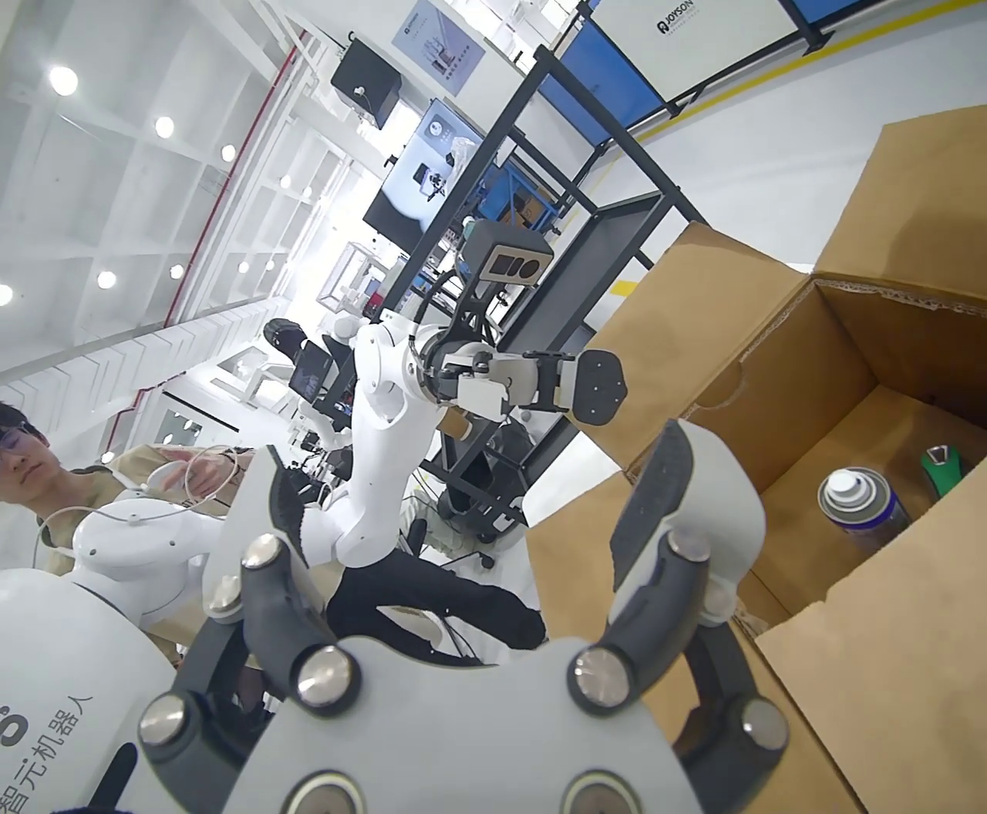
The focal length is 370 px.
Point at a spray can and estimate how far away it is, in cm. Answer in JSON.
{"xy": [858, 499], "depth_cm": 23.8}
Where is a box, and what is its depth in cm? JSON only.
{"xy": [861, 363], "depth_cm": 33.1}
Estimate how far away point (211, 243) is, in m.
4.129
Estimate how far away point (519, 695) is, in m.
0.056
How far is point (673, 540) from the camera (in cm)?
7.2
